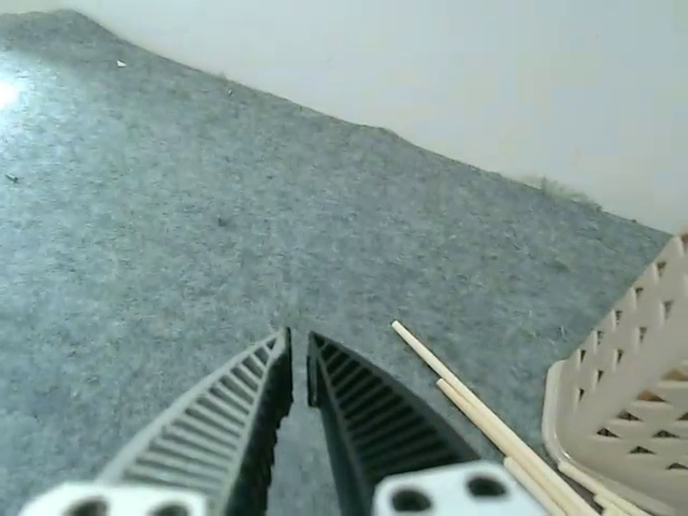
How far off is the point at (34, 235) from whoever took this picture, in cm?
27.7 cm
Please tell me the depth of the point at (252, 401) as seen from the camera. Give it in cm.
9.8 cm
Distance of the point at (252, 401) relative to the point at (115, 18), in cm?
56.9 cm
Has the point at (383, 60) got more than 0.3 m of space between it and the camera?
yes
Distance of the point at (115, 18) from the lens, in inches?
20.8 in
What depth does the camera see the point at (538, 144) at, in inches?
16.9 in
